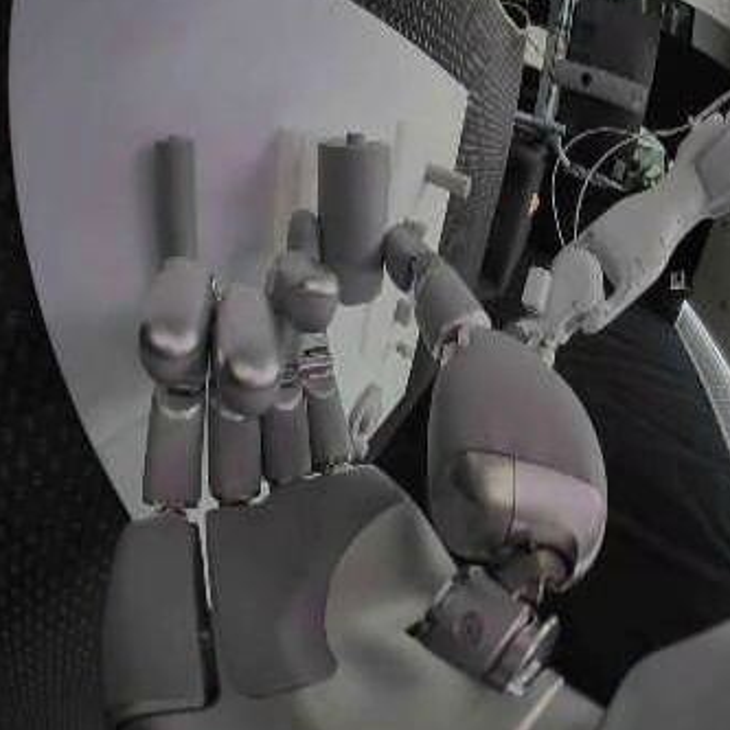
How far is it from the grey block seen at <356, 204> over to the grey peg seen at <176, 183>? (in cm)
Around 7.5 centimeters, point to point.
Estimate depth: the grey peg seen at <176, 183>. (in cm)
I'd estimate 7.8 centimeters.
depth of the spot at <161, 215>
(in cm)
Estimated at 9.0 centimeters.
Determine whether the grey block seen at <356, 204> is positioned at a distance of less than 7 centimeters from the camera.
no
